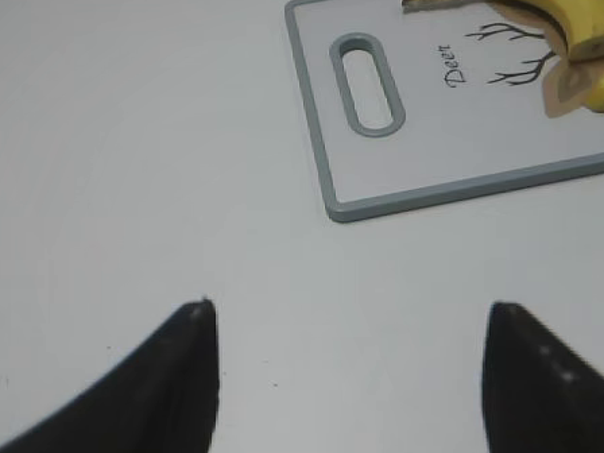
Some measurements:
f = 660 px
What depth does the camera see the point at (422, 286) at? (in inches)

15 in

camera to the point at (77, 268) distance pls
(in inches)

17 in

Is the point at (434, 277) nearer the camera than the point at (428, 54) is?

yep

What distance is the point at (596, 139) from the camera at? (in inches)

16 in

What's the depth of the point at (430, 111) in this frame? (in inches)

18 in

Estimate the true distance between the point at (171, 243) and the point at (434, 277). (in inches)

6 in

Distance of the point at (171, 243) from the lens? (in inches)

17 in

